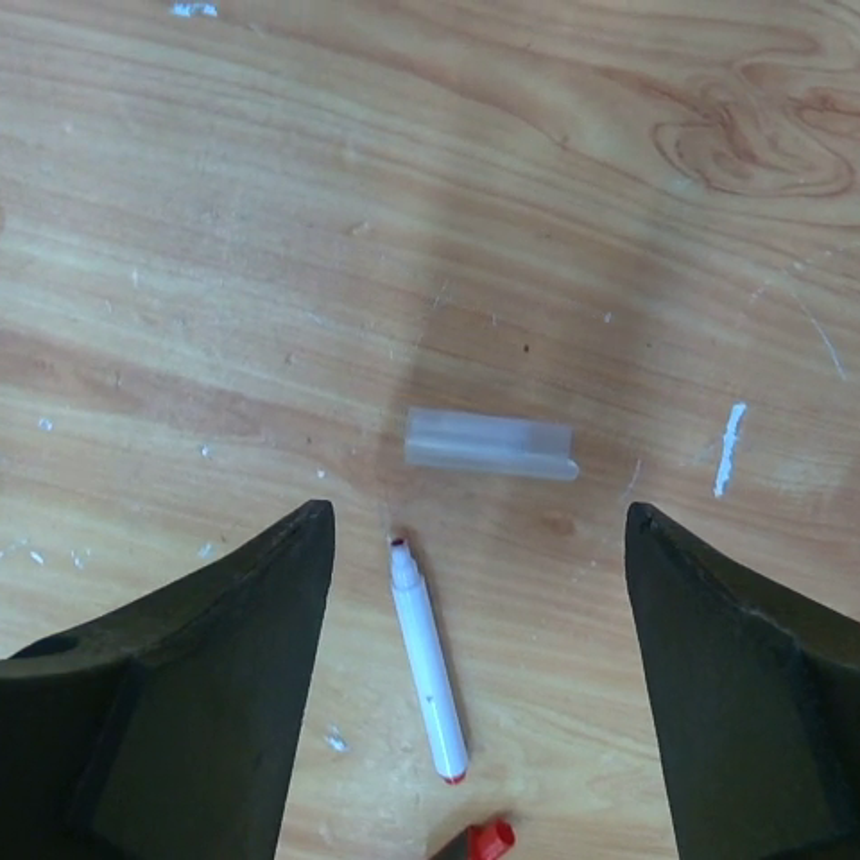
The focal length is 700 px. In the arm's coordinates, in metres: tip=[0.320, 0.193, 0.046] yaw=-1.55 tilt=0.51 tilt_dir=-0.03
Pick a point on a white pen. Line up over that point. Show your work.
White pen: at (411, 599)
Spot straight below the gripper: (455, 461)
Error right in the picture ≈ -0.012 m
Error up in the picture ≈ -0.038 m
Picture right, in the arm's axes = (cos(yaw), sin(yaw)) = (cos(-1.55), sin(-1.55)) = (0.021, -1.000)
Picture up, in the arm's axes = (-sin(yaw), cos(yaw)) = (1.000, 0.021)
Move = error right · picture right + error up · picture up = -0.012 · (0.021, -1.000) + (-0.038) · (1.000, 0.021) = (-0.038, 0.011) m
New position = tip + move = (0.320, 0.193) + (-0.038, 0.011) = (0.282, 0.204) m
Distance to move = √((-0.038)² + 0.011²) = 0.040 m
Already lined up (within 0.02 m)? 0.040 ≥ 0.02, so no
